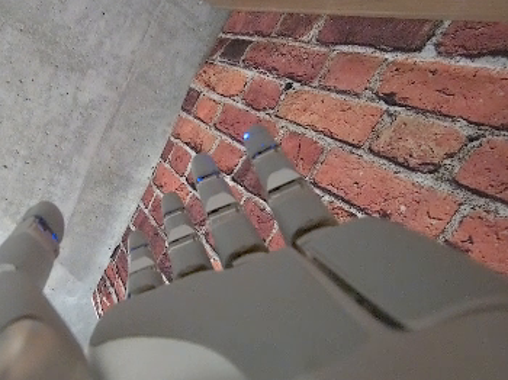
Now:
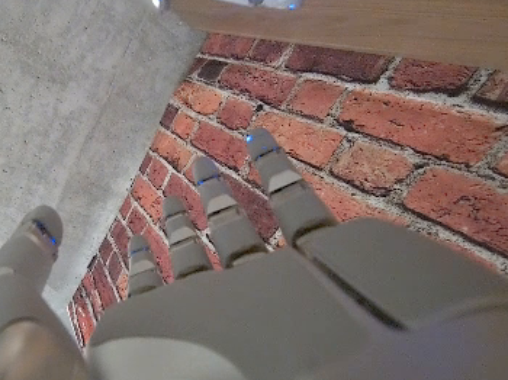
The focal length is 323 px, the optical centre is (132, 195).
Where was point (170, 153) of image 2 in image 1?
[193, 138]
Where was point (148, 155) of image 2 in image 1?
[170, 142]
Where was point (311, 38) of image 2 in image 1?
[345, 7]
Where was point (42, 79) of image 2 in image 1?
[61, 67]
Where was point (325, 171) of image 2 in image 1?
[364, 149]
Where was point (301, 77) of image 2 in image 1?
[334, 50]
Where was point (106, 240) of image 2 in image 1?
[129, 229]
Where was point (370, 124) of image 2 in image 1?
[415, 95]
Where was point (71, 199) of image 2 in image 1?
[93, 189]
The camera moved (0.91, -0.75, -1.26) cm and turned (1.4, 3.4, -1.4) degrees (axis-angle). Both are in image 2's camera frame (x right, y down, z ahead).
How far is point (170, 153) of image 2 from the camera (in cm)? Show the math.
Same point in image 1: (193, 138)
Lens distortion: small
Corrected for the turn = (193, 138) rotated by (-1.4, -3.4, 1.4) degrees = (174, 148)
Parallax in y = 148 - 153 = -5 px, too small to triangulate
Estimated depth ≈ 85.0 cm
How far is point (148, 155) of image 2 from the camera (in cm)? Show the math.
Same point in image 1: (170, 142)
Lens distortion: small
Corrected for the turn = (170, 142) rotated by (-1.4, -3.4, 1.4) degrees = (152, 151)
Parallax in x = 152 - 148 = 4 px, too small to triangulate
Estimated depth ≈ 92.9 cm
